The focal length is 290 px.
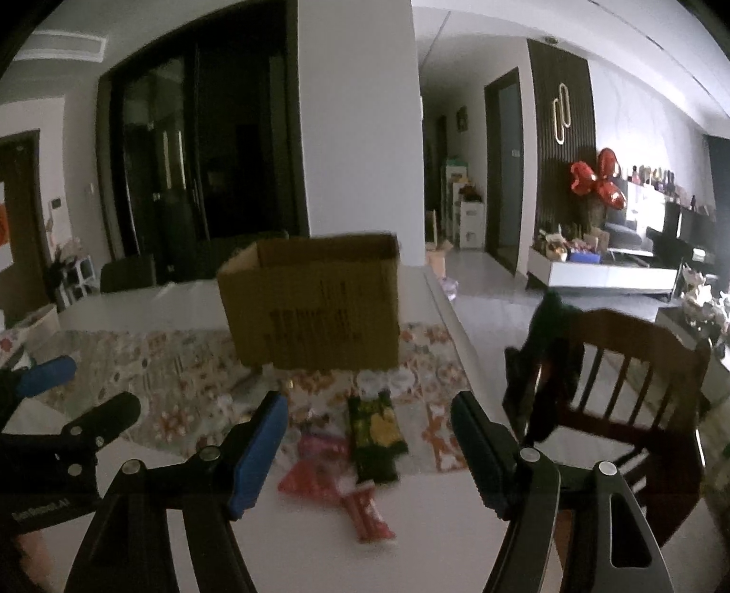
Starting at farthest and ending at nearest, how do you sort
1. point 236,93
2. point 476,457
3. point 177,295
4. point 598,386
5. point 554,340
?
point 236,93, point 598,386, point 177,295, point 554,340, point 476,457

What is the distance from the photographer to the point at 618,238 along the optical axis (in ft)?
6.456

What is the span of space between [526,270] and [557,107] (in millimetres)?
1516

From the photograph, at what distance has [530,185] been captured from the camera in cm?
212.8

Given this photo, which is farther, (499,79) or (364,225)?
(499,79)

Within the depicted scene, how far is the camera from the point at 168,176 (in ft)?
4.800

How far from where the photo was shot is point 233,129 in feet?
4.600

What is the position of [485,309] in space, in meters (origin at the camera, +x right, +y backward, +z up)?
(0.896, -2.065, -0.090)

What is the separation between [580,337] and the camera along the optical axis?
0.376 m

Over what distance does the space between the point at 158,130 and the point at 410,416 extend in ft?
6.936

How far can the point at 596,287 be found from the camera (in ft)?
6.302

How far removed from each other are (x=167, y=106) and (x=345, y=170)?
1.315 meters

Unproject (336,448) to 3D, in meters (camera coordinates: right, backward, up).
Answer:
(-0.028, -0.253, -0.144)

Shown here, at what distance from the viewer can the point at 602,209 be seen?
1835 millimetres

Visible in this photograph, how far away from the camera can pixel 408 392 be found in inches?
13.55

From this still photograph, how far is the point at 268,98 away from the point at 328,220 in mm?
833

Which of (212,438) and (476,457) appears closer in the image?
(476,457)

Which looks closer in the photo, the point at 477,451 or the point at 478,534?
the point at 477,451

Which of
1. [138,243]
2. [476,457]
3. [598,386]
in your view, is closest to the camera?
[476,457]

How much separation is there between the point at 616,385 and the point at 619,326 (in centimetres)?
10.3

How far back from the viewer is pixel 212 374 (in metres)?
0.392

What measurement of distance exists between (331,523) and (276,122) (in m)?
1.717

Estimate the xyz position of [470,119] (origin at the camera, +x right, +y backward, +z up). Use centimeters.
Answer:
(139.5, -327.7, 241.8)
